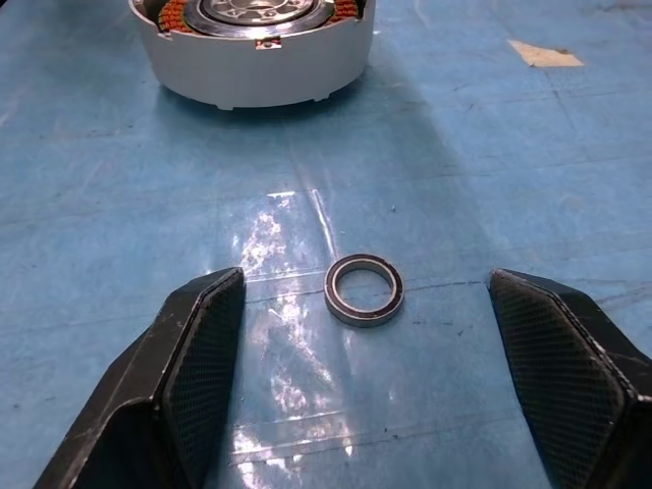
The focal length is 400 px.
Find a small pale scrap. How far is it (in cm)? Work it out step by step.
Position in the image: (537, 56)
Opposite edges: (518, 52), (583, 64)
Apparent size = √((583 - 518)² + (64 - 52)²) = 66 px
Physical size ≈ 2.7 cm
Depth = focal length · physical size / apparent size = 400 · 2.7 / 66 = 16.4 cm
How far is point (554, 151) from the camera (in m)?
0.138
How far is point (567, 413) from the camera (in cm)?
6.9
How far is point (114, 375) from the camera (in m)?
0.062
